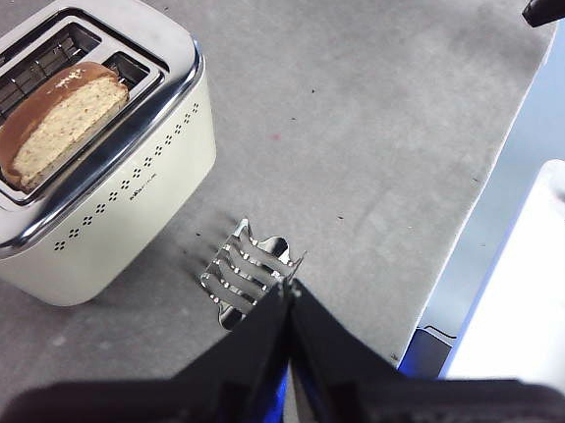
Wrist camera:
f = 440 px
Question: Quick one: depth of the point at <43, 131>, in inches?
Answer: 12.3in

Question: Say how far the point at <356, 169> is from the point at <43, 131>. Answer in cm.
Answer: 35.6cm

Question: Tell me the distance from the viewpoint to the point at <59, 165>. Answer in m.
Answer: 0.334m

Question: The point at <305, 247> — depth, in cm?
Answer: 51.1cm

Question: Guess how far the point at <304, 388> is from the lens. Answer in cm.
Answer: 9.9cm

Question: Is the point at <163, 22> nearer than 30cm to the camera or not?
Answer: no

